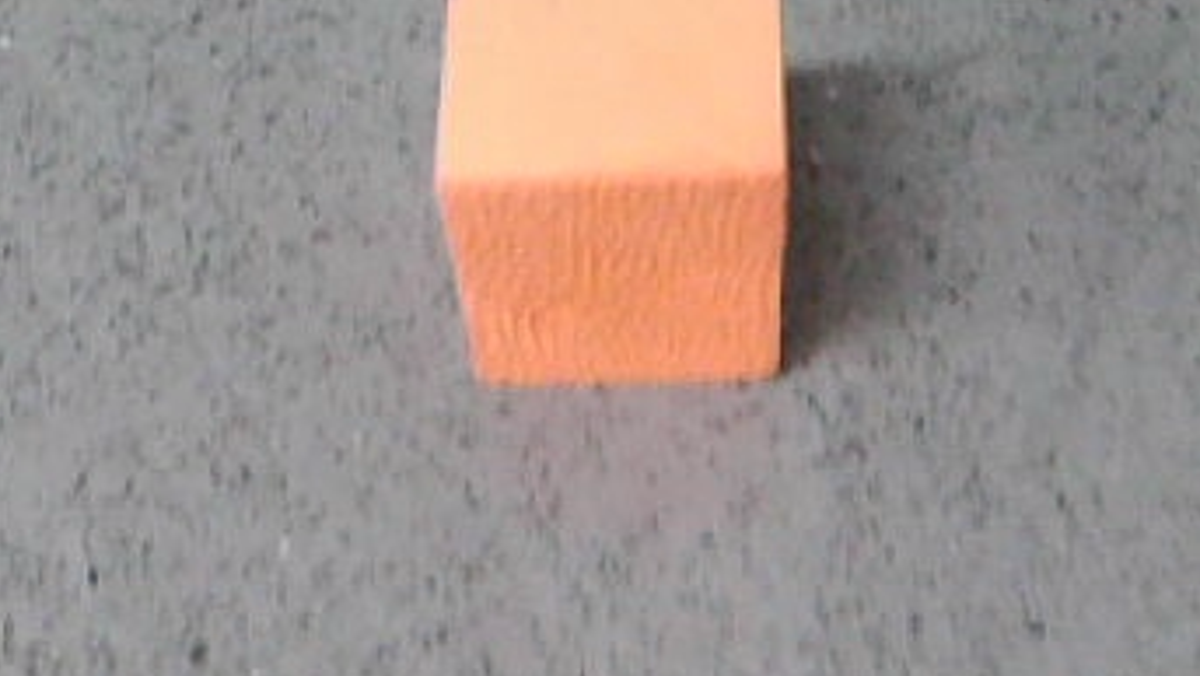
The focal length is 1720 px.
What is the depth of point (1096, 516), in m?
0.311
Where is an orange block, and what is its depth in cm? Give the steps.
Pixel: (613, 103)
Edges: (438, 152), (784, 145)
Size in pixels = √((784 − 438)² + (152 − 145)²) = 346 px
Actual size ≈ 5.8 cm
Depth = focal length × actual size ÷ size in pixels = 1720 × 5.8 ÷ 346 = 28.8 cm
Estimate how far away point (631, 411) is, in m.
0.331
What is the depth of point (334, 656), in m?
0.307
